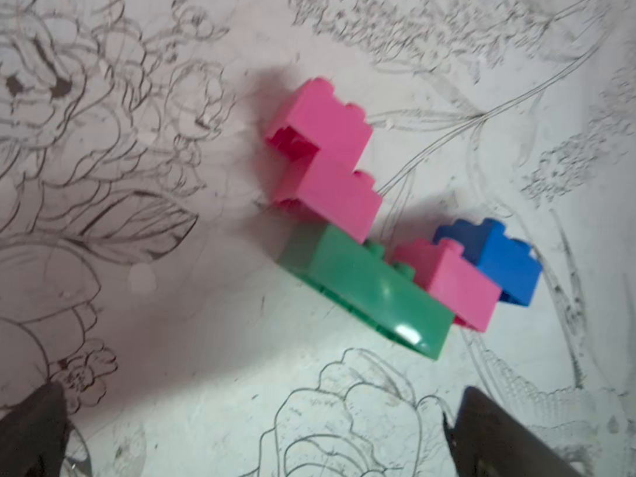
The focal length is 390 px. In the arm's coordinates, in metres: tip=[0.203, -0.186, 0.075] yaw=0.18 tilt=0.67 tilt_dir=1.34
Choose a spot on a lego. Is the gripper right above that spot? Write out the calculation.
Lego: pixel (340, 267)
Spot straight below the gripper: (214, 346)
Offset right in the image ~ 0.039 m
Offset up in the image ~ 0.030 m
Image right, in the arm's axes = (cos(yaw), sin(yaw)) = (cos(0.18), sin(0.18)) = (0.984, 0.179)
Image up, in the arm's axes = (-sin(yaw), cos(yaw)) = (-0.179, 0.984)
Move = offset right * image right + offset up * image up = 0.039 * (0.984, 0.179) + 0.030 * (-0.179, 0.984) = (0.033, 0.037) m
Goal = tip + move = (0.203, -0.186) + (0.033, 0.037) = (0.236, -0.149) m
Distance to move = sqrt(0.033**2 + 0.037**2) = 0.050 m
Lined up (within 0.02 m)? 0.050 >= 0.02, so no
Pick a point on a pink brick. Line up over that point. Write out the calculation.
Pink brick: pixel (453, 282)
Spot straight below the gripper: (214, 346)
Offset right in the image ~ 0.088 m
Offset up in the image ~ 0.023 m
Image right, in the arm's axes = (cos(yaw), sin(yaw)) = (cos(0.18), sin(0.18)) = (0.984, 0.179)
Image up, in the arm's axes = (-sin(yaw), cos(yaw)) = (-0.179, 0.984)
Move = offset right * image right + offset up * image up = 0.088 * (0.984, 0.179) + 0.023 * (-0.179, 0.984) = (0.082, 0.038) m
Goal = tip + move = (0.203, -0.186) + (0.082, 0.038) = (0.285, -0.148) m
Distance to move = sqrt(0.082**2 + 0.038**2) = 0.090 m
Lined up to begin with (within 0.02 m)? 0.090 >= 0.02, so no
